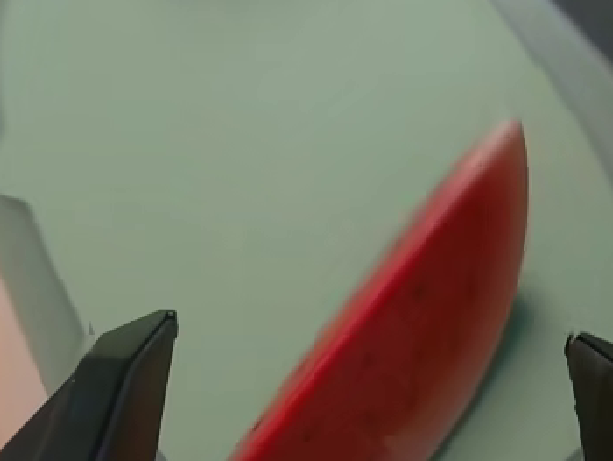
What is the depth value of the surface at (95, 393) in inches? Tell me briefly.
3.7in.
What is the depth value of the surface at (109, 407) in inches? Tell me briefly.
3.6in.
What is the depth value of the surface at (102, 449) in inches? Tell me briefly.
3.3in.
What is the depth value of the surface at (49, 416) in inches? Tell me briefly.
3.5in.
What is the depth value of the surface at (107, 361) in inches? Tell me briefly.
3.9in.
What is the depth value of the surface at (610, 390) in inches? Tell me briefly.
4.2in.
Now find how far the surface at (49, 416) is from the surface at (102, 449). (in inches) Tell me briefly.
0.4in or so.
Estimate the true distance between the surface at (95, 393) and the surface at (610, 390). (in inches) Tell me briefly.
Close to 3.1in.
